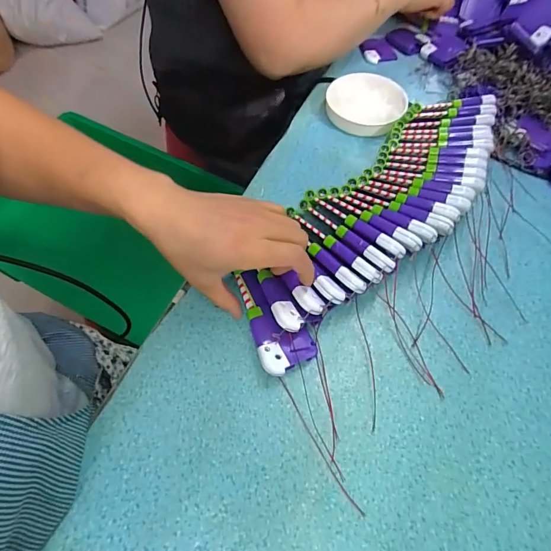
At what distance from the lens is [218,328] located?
0.355 m

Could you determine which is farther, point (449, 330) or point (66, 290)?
point (66, 290)

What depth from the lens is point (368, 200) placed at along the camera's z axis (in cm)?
39.9

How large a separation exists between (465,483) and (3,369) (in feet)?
1.104

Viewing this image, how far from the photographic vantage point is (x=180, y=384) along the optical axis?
32.8 cm

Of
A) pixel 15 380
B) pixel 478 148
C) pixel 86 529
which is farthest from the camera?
pixel 478 148

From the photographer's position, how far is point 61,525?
0.271 m

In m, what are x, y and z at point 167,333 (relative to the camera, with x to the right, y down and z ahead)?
(-0.101, 0.054, 0.352)

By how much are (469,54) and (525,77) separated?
0.364 feet

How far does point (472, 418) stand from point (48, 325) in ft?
1.384

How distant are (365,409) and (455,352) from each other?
109mm

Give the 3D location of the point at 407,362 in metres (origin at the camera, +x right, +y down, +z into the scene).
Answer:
(0.123, 0.081, 0.348)

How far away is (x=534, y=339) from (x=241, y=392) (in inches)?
11.58

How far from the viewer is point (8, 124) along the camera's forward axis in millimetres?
306

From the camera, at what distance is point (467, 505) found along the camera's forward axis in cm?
29.2

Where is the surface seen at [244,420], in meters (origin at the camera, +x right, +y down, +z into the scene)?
(-0.026, 0.122, 0.315)

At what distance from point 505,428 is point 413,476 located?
94 mm

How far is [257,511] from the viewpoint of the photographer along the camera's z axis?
28.2 cm

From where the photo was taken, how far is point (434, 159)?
42.8cm

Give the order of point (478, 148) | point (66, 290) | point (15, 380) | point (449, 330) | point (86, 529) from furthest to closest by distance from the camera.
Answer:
1. point (66, 290)
2. point (478, 148)
3. point (449, 330)
4. point (86, 529)
5. point (15, 380)

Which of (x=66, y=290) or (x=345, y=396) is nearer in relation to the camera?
(x=345, y=396)

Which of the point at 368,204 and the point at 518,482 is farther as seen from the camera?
the point at 368,204

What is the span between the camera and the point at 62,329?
40.2 cm
